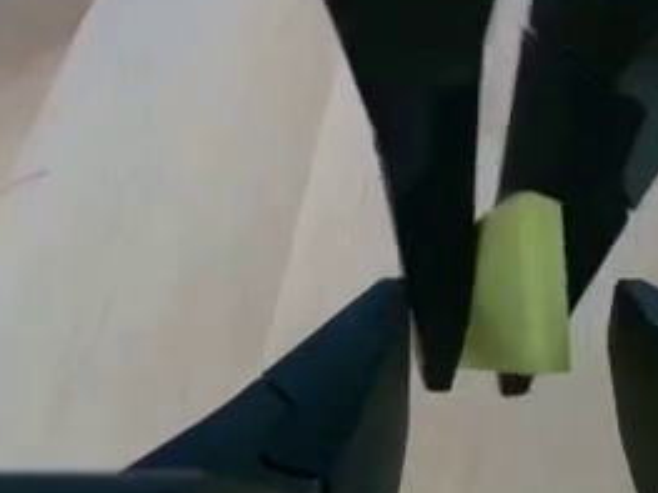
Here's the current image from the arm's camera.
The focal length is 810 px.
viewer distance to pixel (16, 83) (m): 0.28
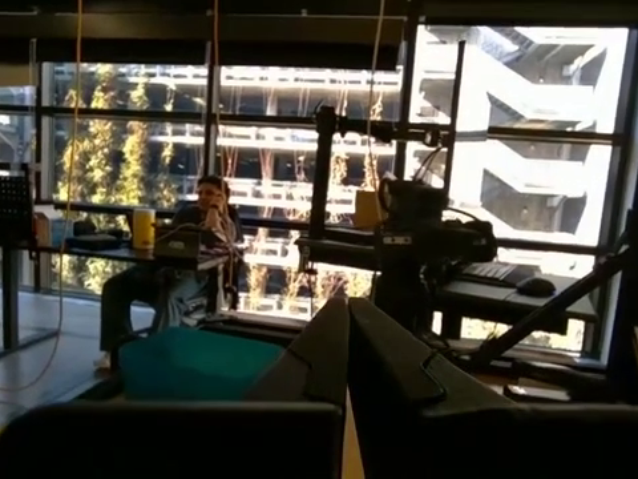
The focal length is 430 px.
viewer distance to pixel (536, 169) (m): 3.10
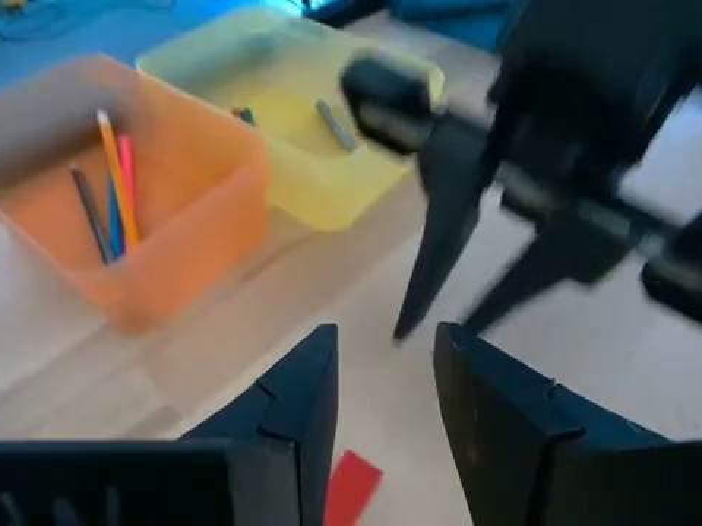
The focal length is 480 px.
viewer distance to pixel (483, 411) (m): 0.08
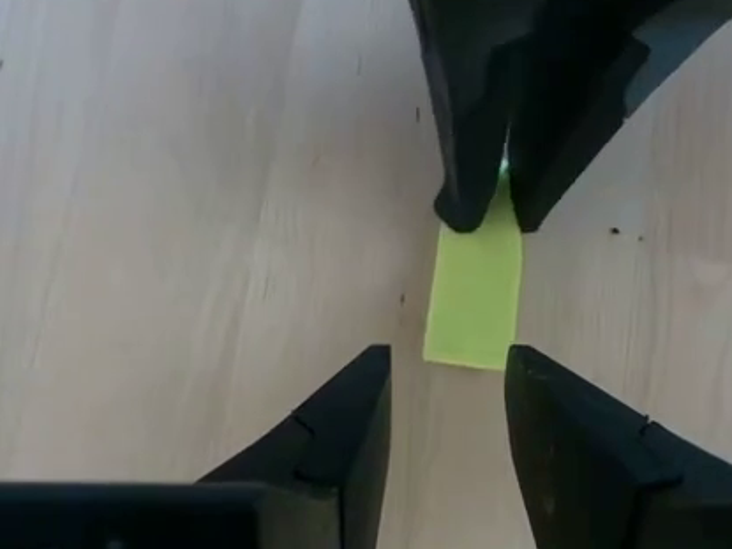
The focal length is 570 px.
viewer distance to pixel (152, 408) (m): 0.14
